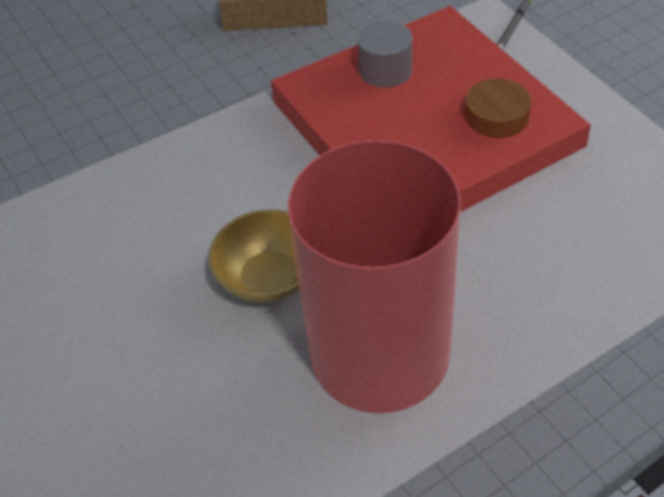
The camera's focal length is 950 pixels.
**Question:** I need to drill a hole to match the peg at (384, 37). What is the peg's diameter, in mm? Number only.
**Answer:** 48

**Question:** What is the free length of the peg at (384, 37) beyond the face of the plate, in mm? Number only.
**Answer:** 37

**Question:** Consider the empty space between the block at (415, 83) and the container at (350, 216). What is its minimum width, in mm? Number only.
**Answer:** 47

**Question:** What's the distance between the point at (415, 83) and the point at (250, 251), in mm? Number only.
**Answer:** 216

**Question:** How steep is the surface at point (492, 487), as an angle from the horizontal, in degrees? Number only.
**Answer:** 0

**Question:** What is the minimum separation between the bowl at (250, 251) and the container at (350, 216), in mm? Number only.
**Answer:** 18

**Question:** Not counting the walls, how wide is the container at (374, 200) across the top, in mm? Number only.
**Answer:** 99

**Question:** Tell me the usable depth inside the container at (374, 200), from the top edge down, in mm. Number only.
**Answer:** 155

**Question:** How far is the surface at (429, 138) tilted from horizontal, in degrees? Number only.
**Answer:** 0

